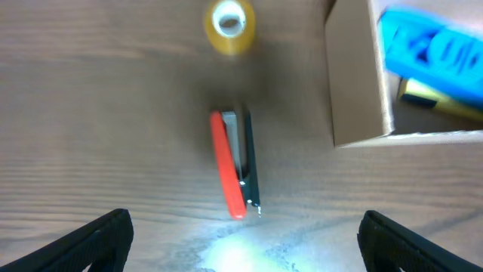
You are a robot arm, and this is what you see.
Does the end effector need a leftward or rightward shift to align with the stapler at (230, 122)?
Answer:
That's left.
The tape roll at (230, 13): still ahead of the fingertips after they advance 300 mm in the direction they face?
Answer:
no
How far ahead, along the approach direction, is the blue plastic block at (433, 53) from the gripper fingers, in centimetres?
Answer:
Roughly 16 cm ahead of the tips.
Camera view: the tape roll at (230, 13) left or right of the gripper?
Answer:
left
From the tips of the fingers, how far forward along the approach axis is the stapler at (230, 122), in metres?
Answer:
0.15 m in the pointing direction.
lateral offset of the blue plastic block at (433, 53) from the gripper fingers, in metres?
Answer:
About 0.17 m right.
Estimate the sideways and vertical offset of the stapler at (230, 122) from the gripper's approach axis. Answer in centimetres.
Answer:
The gripper should go 1 cm left and 2 cm down.
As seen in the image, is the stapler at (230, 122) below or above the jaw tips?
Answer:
The stapler at (230, 122) appears above the jaw tips in the image.
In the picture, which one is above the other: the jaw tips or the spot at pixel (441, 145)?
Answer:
The spot at pixel (441, 145) appears above the jaw tips in the picture.
